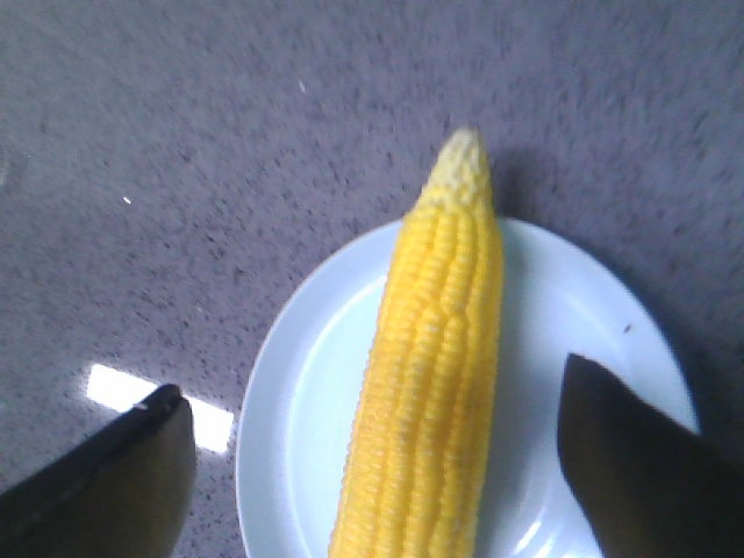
<question>Give the corn's coordinates in the camera frame, in centimetres, with axes x right, y down, z forward.</question>
<answer>1.5, 6.6, 18.3</answer>
